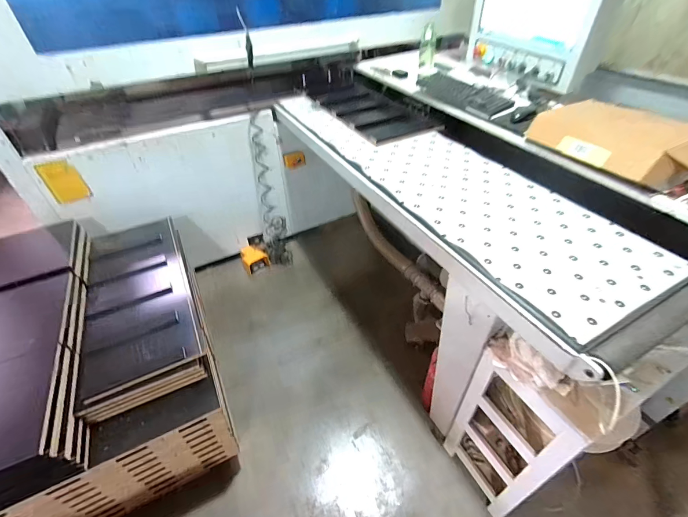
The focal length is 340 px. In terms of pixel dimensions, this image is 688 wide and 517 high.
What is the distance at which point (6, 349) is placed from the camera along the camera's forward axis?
73.33 inches

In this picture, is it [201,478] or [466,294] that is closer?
[466,294]

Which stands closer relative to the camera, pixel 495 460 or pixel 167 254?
pixel 495 460

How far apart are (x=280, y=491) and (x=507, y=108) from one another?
158.9 cm

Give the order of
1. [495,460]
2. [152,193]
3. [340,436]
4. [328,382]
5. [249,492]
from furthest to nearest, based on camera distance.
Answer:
[152,193] → [328,382] → [340,436] → [249,492] → [495,460]

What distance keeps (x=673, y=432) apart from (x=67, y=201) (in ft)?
8.47

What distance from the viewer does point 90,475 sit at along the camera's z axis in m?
0.99

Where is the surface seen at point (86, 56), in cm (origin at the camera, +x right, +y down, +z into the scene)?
(-100.6, -78.7, 133.0)

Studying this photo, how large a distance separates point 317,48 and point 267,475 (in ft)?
6.00

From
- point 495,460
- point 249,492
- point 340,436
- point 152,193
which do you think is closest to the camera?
point 495,460

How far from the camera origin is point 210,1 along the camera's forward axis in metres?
1.57

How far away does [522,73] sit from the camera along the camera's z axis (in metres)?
1.19

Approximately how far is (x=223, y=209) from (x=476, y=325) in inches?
60.33

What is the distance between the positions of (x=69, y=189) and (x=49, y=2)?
711mm

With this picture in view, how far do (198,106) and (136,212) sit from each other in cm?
62.2

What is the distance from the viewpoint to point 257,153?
1.79m

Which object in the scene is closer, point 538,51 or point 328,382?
point 538,51

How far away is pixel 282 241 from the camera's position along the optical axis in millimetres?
2095

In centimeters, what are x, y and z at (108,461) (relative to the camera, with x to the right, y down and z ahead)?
(-67.5, 58.0, 97.8)

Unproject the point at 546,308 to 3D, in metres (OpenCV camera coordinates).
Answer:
(0.445, 0.108, 0.747)

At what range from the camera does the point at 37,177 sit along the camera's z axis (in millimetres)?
1457

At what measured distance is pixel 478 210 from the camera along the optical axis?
1003mm

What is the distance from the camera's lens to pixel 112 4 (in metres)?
1.39
